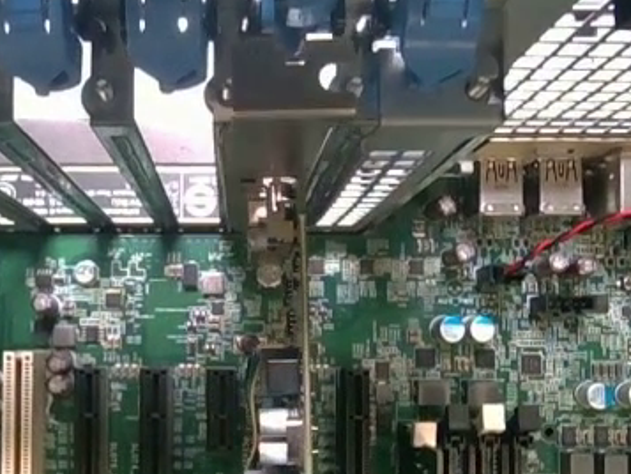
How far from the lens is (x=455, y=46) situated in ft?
0.356

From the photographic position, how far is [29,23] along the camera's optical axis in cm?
10.0

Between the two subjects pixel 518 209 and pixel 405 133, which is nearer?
pixel 405 133

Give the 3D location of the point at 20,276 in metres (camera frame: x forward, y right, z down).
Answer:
(0.212, -0.094, 0.012)

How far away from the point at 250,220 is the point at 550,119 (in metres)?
0.082

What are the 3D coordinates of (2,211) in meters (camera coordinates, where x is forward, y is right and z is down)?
(0.184, -0.086, -0.008)

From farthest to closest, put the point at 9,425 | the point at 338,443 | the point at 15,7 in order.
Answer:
the point at 338,443 > the point at 9,425 > the point at 15,7

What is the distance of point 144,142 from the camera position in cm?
12.8

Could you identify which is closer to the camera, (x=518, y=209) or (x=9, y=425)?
(x=9, y=425)

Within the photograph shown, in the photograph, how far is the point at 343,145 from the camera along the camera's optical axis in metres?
0.133

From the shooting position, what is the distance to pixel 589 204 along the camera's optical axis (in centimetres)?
22.7

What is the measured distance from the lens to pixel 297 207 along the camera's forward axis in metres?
0.185

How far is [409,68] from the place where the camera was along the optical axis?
0.113m

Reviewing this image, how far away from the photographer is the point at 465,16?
10.7 centimetres

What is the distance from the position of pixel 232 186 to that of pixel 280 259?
0.203 feet

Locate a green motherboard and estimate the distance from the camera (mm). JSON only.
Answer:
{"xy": [167, 310], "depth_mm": 216}

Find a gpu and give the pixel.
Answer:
(285, 407)

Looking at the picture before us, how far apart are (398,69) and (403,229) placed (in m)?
0.115
